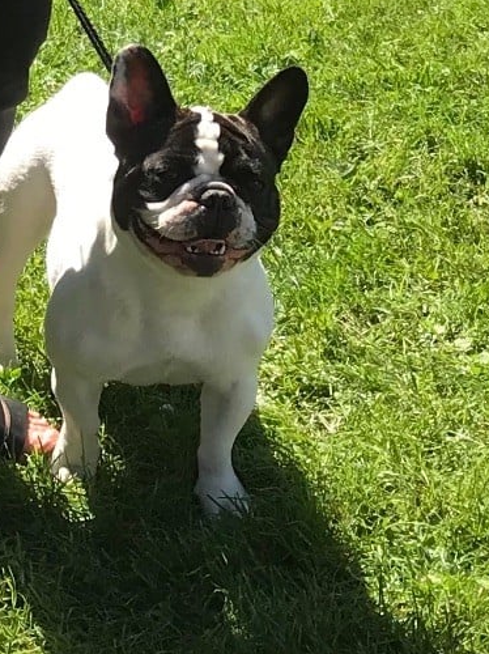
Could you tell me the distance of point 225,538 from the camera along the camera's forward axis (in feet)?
9.71

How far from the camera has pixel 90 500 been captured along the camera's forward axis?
10.0ft

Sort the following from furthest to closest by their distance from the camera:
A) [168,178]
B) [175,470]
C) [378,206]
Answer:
[378,206]
[175,470]
[168,178]

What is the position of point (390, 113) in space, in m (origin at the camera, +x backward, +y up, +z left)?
(-4.52, 0.67, -0.46)

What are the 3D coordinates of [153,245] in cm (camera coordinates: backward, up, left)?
(-266, 15, 17)

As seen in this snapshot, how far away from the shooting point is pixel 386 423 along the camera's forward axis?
10.8 feet

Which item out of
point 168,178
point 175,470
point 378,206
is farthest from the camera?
point 378,206

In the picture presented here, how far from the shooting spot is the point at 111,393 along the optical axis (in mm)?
3412

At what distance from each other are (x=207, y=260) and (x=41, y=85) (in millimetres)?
2208

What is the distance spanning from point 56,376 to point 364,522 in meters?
0.70

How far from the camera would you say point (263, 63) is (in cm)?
484

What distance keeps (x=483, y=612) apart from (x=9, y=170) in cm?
139

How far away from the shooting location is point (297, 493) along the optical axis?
311cm

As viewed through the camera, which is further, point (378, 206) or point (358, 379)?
point (378, 206)

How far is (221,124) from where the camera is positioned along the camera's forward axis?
2.76 meters

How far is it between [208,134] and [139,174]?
0.51ft

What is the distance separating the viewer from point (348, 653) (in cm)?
274

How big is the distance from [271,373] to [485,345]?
540mm

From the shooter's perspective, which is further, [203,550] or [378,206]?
[378,206]

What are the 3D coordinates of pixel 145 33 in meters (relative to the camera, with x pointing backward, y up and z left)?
(-5.00, 1.03, 0.35)

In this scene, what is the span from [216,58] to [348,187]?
94 centimetres

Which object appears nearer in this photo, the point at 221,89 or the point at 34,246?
the point at 34,246

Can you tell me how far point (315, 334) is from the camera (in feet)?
11.8
